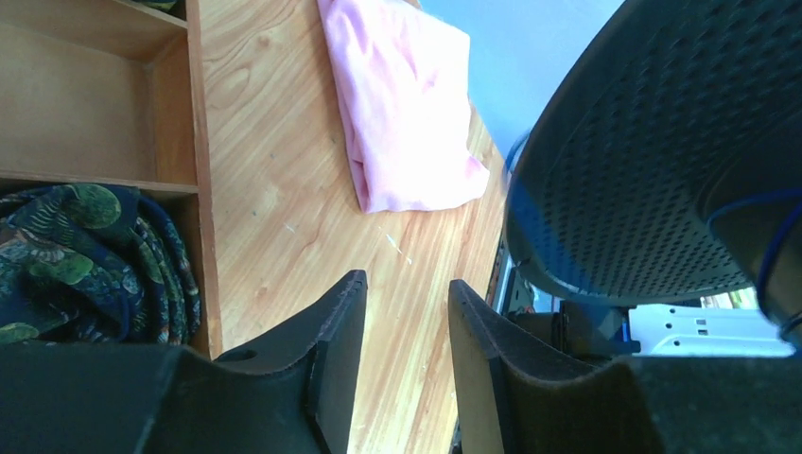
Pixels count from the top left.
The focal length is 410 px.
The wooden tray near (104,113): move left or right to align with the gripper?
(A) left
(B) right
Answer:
B
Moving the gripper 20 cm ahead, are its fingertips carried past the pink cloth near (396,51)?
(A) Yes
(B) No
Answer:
B
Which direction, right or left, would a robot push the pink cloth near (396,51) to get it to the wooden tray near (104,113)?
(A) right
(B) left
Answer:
B
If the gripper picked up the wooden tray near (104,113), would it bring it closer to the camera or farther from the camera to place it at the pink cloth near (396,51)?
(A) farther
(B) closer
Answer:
A
